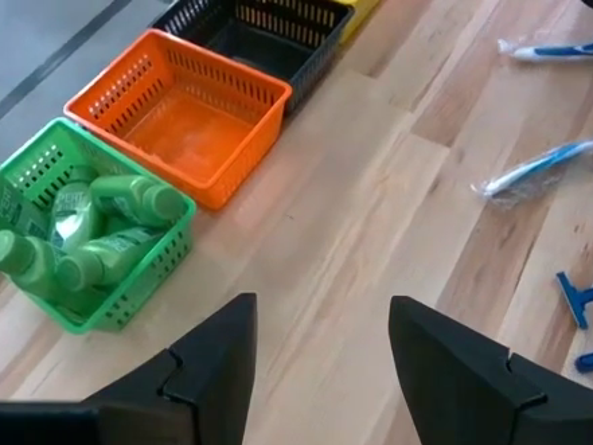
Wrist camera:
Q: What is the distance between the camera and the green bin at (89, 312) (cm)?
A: Around 28.9cm.
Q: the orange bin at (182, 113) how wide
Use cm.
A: Around 15.3cm.
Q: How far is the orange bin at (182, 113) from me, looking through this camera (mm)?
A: Around 406mm.
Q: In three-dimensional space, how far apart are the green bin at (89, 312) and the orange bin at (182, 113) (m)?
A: Around 0.207m.
